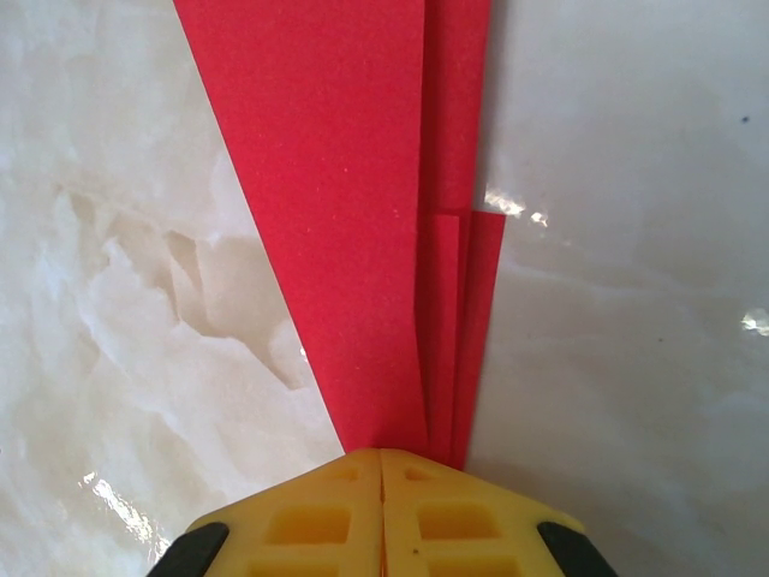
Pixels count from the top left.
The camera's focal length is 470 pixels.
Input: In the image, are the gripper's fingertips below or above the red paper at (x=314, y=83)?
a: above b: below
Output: b: below
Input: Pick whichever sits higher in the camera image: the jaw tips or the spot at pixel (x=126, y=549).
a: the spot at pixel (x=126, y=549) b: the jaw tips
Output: b: the jaw tips
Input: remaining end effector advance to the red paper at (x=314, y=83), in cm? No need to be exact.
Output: 2 centimetres
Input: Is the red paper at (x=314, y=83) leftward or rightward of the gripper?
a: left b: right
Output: a: left
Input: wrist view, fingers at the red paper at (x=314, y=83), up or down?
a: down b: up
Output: b: up
